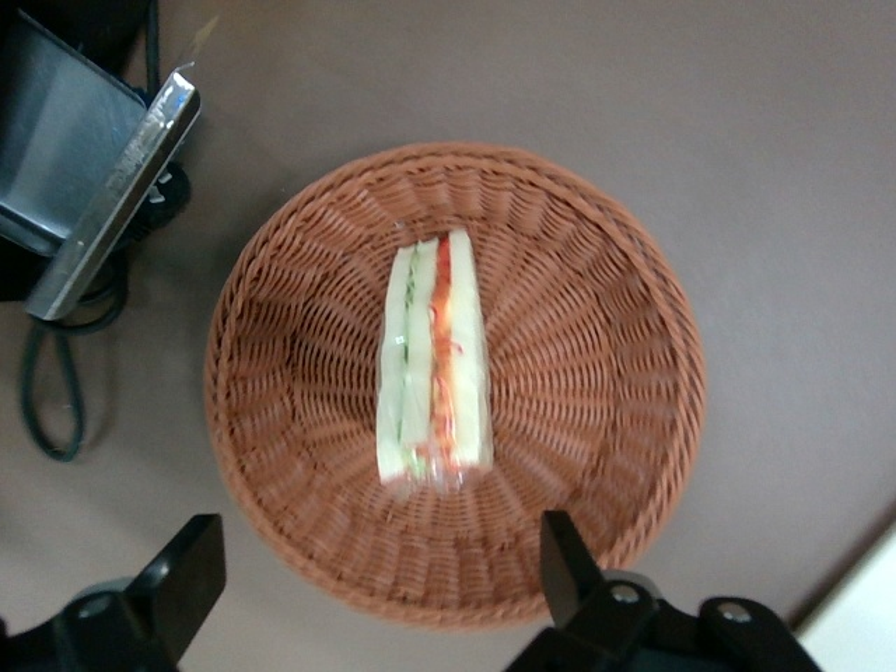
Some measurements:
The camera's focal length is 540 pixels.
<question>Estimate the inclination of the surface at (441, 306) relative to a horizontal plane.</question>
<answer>44 deg</answer>
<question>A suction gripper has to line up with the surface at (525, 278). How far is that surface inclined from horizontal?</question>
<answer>2 deg</answer>
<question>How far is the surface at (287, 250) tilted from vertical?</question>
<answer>31 deg</answer>
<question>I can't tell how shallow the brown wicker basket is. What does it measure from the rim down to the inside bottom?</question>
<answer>5cm</answer>
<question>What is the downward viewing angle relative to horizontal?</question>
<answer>81 deg</answer>
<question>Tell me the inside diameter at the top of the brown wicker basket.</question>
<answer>28cm</answer>
